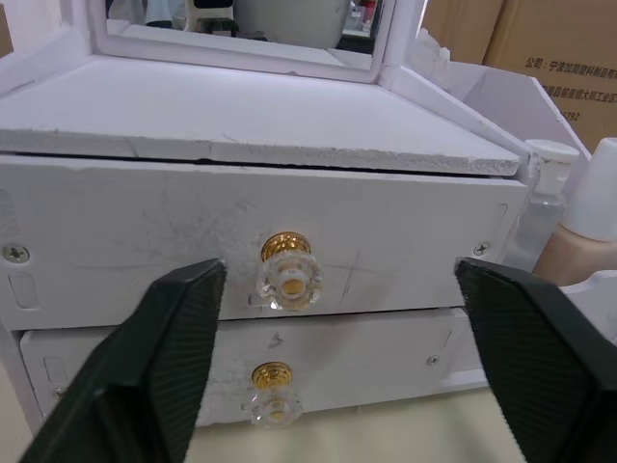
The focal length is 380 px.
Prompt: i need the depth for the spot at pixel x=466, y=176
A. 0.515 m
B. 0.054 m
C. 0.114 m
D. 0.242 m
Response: C

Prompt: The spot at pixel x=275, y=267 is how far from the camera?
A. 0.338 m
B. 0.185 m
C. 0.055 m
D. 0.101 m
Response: D

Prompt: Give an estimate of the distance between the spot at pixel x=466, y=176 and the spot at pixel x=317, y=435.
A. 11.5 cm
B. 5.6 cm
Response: A

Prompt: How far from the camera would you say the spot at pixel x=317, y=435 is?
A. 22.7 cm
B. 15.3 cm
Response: B

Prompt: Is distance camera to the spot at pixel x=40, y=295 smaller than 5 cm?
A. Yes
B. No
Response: B

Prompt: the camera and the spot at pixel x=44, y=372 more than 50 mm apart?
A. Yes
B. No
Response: A

